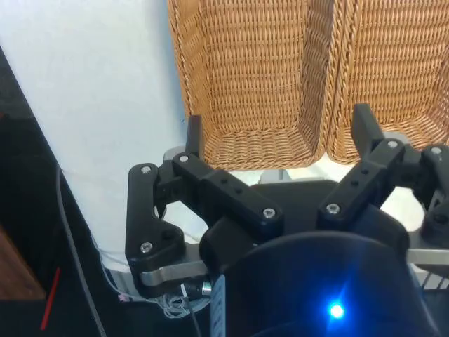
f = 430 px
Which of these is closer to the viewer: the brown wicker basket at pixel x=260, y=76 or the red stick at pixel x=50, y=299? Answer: The brown wicker basket.
